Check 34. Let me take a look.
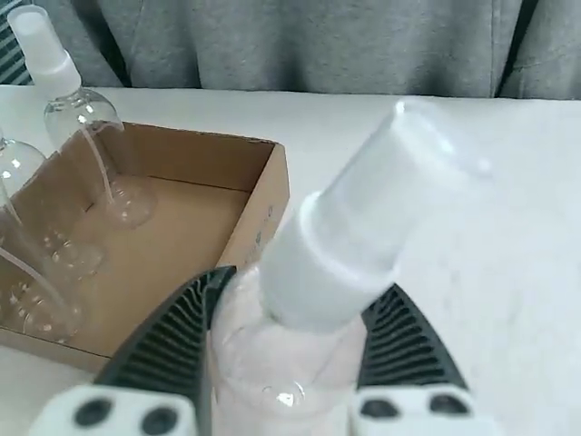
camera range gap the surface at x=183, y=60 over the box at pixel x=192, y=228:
11.6 cm.
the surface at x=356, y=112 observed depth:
38.8 cm.
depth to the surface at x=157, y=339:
9.6 cm.
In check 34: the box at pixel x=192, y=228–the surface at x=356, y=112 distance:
19.0 cm.
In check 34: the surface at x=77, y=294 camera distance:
27.9 cm.
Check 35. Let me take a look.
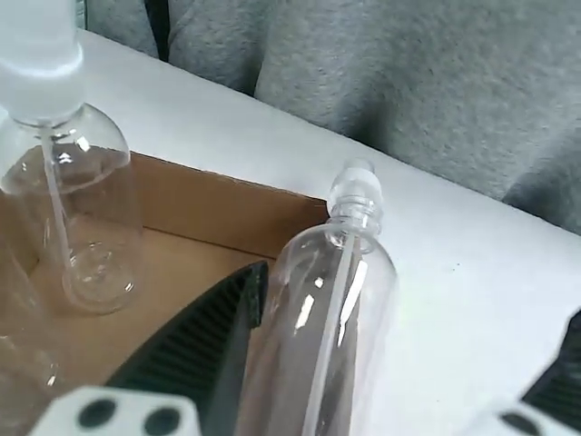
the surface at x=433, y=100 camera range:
27.3 cm.
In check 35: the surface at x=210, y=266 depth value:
21.5 cm.
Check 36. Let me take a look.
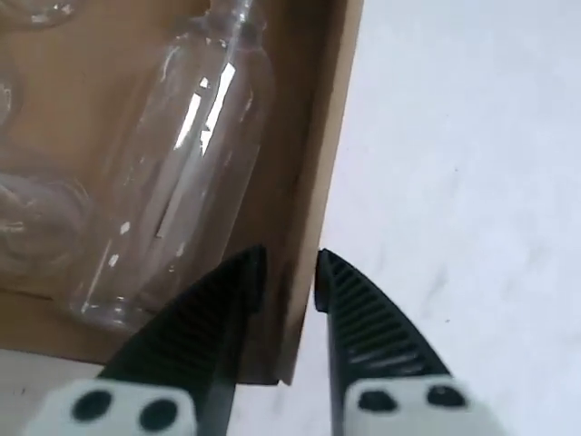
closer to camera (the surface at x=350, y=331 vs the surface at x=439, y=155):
The surface at x=350, y=331.
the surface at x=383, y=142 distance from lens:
17.1 cm.
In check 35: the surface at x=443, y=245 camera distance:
26.9 cm.
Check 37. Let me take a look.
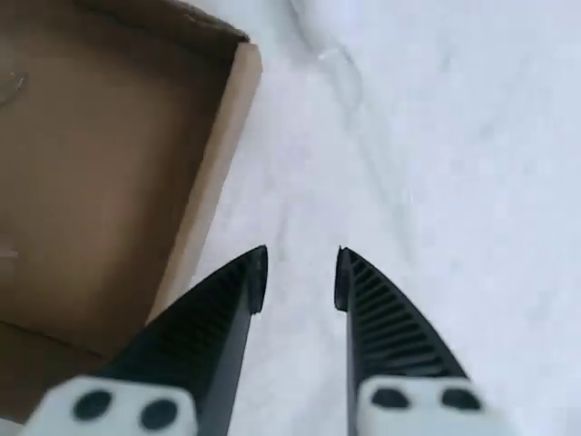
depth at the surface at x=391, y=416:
7.1 cm.
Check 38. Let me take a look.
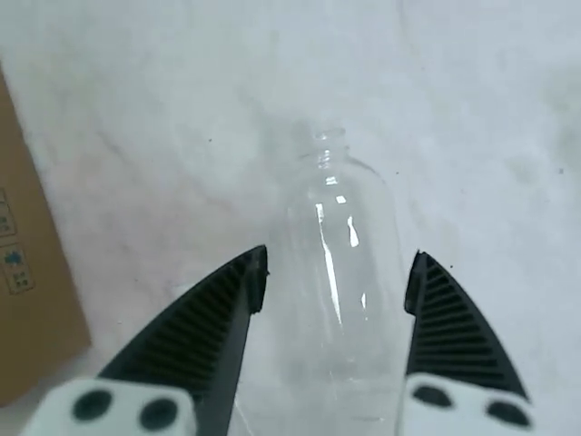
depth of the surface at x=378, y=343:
17.8 cm.
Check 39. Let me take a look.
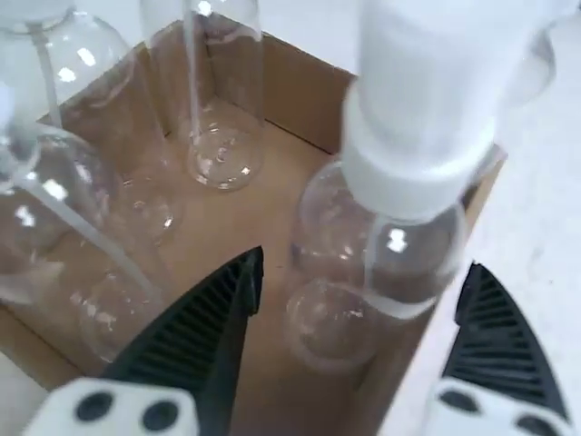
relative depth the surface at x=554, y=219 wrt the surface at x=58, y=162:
12.1 cm.
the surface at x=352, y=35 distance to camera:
30.3 cm.
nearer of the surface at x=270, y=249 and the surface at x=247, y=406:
The surface at x=247, y=406.
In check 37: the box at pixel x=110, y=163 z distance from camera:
18.6 cm.
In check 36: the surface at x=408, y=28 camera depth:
18.3 cm.
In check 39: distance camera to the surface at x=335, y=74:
20.4 cm.
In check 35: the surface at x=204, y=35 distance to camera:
30.8 cm.
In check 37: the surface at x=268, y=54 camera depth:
18.3 cm.
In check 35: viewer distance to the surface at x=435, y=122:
28.0 cm.
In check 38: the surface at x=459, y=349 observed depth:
9.0 cm.
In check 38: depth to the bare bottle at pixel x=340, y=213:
17.4 cm.
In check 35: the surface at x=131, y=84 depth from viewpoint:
31.0 cm.
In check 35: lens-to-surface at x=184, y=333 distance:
9.7 cm.
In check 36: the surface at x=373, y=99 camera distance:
17.4 cm.
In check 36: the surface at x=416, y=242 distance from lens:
16.5 cm.
